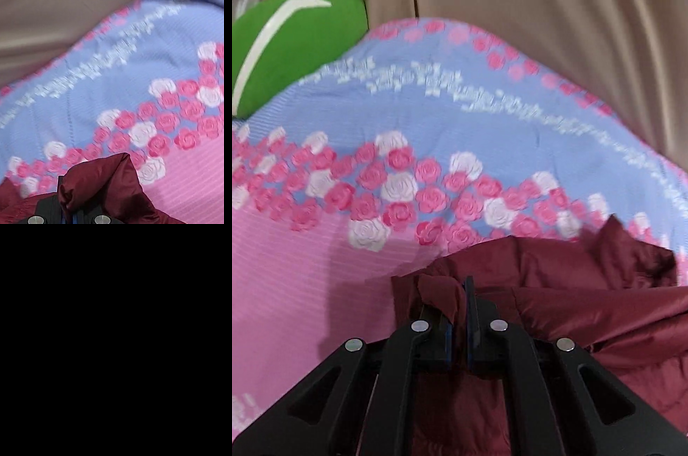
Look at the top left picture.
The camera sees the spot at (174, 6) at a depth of 14 in.
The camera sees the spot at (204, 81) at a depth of 10 in.
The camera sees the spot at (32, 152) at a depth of 13 in.
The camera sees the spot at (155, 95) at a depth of 11 in.
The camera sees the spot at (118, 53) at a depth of 15 in.
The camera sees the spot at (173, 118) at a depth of 10 in.
